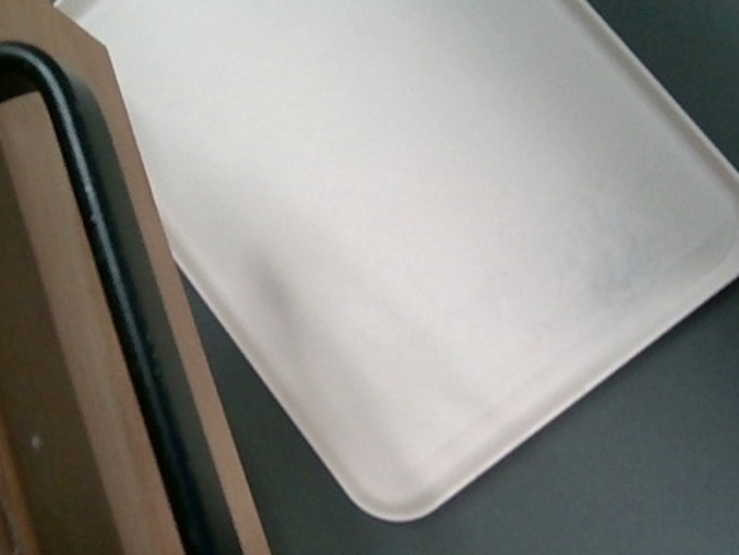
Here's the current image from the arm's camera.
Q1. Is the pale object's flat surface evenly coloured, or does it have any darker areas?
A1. It is mostly plain, with a few faint, blurry grey patches.

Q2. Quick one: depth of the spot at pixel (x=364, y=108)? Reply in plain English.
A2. About 42.2 cm.

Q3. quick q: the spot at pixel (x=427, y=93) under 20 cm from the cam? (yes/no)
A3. no

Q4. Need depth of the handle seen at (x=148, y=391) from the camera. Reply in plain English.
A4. Close to 15.8 cm.

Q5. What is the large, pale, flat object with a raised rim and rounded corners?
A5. a tray

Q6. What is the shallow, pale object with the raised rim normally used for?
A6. holding or carrying things

